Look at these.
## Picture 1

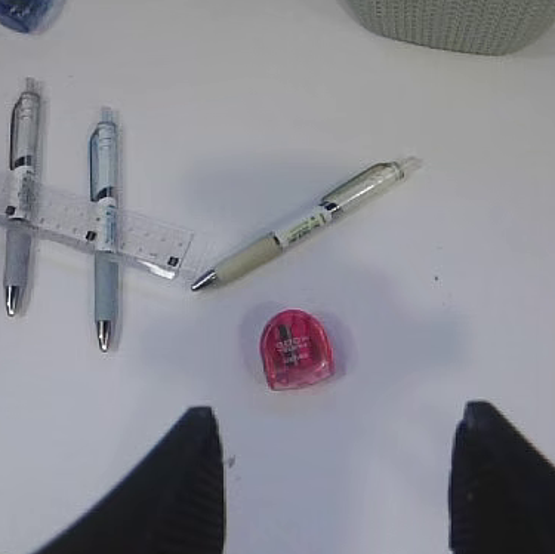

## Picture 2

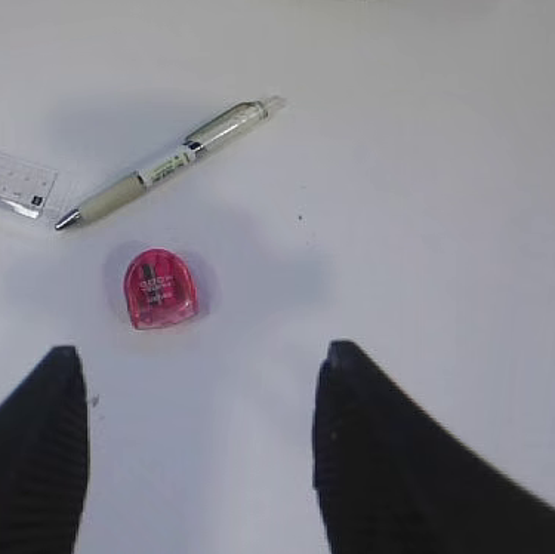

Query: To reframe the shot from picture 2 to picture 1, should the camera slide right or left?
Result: Left.
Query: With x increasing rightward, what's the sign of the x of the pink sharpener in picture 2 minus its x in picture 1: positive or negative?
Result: Negative.
